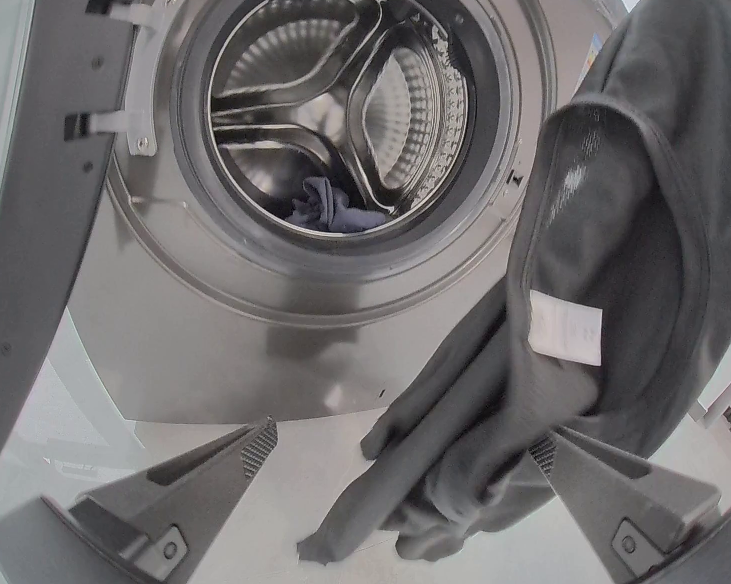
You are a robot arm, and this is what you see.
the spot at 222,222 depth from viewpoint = 21.2 centimeters
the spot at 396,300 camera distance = 33.4 centimeters
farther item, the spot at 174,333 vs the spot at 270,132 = the spot at 270,132
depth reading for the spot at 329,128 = 42.5 centimeters
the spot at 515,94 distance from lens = 20.8 centimeters
